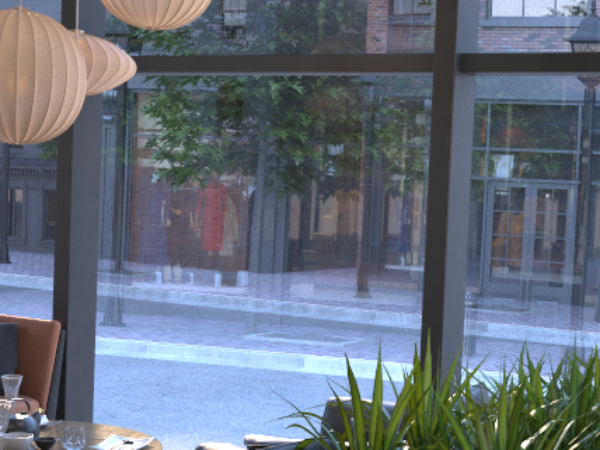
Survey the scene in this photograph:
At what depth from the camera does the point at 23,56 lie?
4.38m

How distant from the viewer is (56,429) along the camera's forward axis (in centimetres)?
516

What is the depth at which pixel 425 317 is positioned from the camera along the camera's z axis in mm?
5158

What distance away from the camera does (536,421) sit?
353 centimetres

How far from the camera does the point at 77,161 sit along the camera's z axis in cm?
627

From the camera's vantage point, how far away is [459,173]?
516cm

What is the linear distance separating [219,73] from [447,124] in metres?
1.28

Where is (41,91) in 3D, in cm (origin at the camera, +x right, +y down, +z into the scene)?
(-88, -46, 441)

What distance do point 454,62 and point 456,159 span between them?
397mm

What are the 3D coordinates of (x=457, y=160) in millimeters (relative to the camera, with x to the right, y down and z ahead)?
(656, -268, 5142)

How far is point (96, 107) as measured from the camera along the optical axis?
6.36 meters

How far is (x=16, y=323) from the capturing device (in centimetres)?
630

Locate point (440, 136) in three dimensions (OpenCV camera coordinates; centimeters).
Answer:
(58, -36, 511)

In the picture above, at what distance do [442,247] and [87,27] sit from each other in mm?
2259

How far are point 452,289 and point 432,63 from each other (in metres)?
0.95

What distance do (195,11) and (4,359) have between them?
226 centimetres

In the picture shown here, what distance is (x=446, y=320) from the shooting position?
5.14 m
